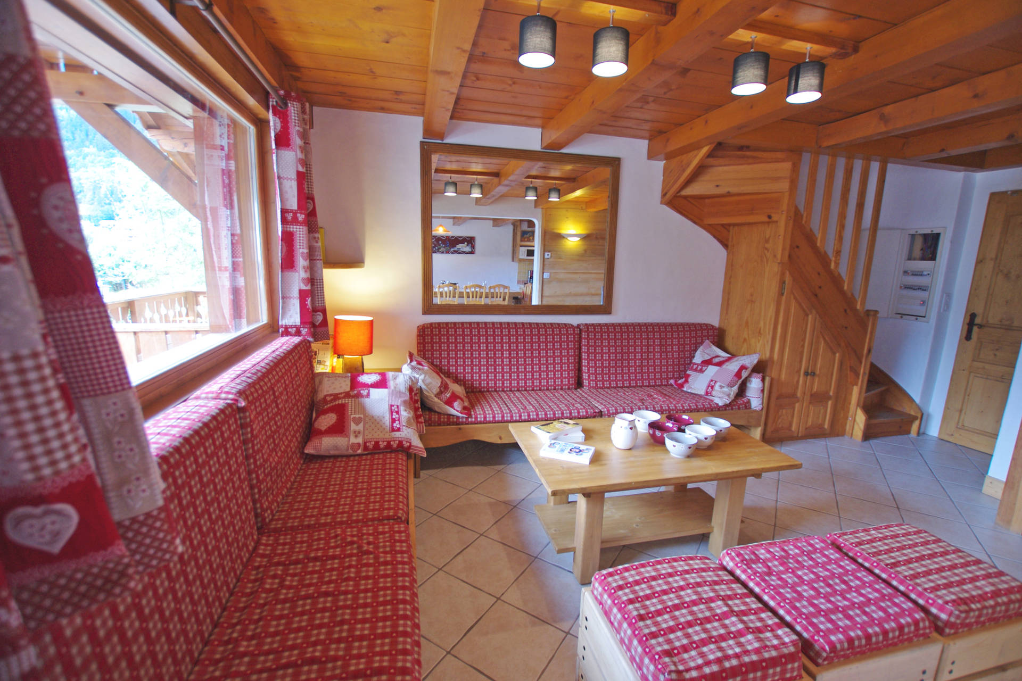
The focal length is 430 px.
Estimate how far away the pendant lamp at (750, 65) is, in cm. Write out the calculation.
Edge pixels: (752, 36), (747, 95)
Physical size ≈ 25.5 cm
Size in the image = √((752 − 747)² + (95 − 36)²) = 59 px
Depth = focal length × physical size ÷ size in the image = 430 × 25.5 ÷ 59 = 185.8 cm
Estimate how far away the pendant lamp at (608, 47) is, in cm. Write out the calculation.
Edge pixels: (613, 9), (609, 77)
Physical size ≈ 26.9 cm
Size in the image = √((613 − 609)² + (77 − 9)²) = 68 px
Depth = focal length × physical size ÷ size in the image = 430 × 26.9 ÷ 68 = 170.1 cm
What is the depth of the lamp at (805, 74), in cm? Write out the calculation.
Edge pixels: (808, 46), (801, 103)
Physical size ≈ 25.8 cm
Size in the image = √((808 − 801)² + (103 − 46)²) = 57 px
Depth = focal length × physical size ÷ size in the image = 430 × 25.8 ÷ 57 = 194.6 cm
